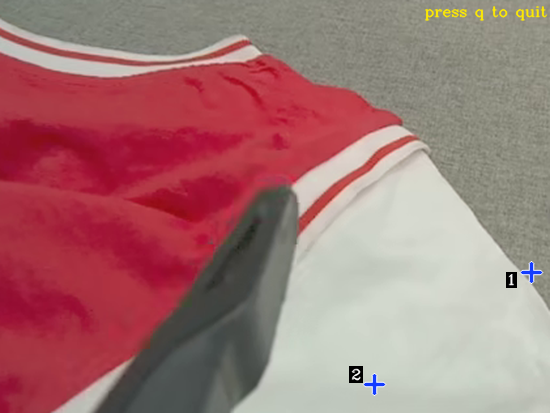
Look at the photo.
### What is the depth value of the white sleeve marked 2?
~18.4cm

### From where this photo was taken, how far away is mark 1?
~20.2cm

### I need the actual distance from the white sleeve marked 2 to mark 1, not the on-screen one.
~6.4cm

